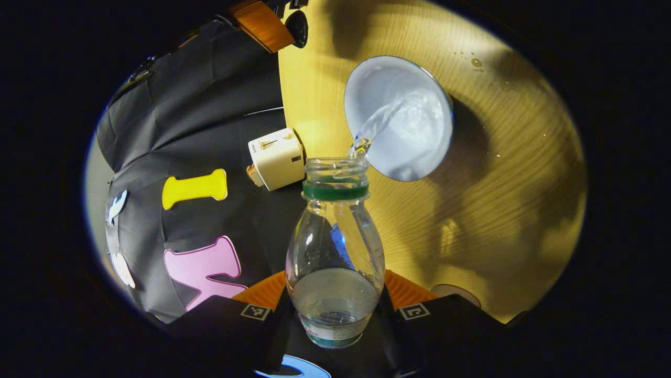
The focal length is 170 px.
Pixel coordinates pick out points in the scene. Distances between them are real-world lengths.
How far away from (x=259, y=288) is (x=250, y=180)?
1.869 ft

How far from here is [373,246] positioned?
3.47 inches

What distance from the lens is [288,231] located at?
49.1cm

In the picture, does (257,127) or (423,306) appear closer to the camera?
(423,306)

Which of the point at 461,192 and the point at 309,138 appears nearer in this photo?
the point at 461,192

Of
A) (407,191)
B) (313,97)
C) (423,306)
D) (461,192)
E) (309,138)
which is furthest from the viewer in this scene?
(309,138)

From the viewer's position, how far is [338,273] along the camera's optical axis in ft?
0.265

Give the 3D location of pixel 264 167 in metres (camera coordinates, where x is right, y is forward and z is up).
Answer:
(-0.206, 0.459, 0.082)

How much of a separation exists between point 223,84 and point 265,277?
909 mm

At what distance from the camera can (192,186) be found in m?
0.482

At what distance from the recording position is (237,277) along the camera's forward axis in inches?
13.65

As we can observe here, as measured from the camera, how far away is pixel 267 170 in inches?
18.82

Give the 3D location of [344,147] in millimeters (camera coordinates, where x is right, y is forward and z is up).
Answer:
(15, 266, 82)

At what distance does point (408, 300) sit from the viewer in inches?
2.92

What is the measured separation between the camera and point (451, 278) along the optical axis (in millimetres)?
148

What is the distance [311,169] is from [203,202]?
596 mm

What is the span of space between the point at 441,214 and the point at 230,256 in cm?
50.2
